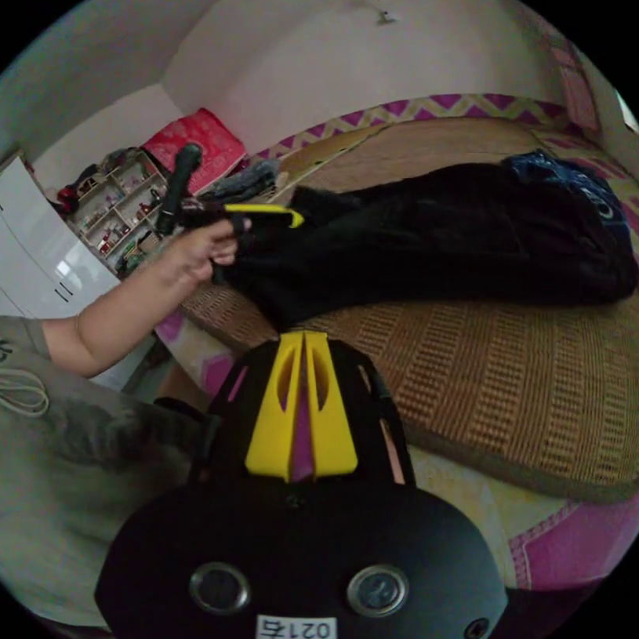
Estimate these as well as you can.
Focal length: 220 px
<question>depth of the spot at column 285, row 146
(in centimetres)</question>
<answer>193.7 cm</answer>
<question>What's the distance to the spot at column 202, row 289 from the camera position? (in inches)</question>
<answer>18.9 in</answer>
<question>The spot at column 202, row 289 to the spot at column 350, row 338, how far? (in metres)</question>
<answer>0.407 m</answer>
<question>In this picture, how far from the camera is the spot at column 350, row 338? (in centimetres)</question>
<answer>22.9 cm</answer>
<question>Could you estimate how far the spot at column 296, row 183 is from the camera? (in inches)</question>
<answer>30.2 in</answer>
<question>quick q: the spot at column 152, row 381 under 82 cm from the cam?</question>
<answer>no</answer>
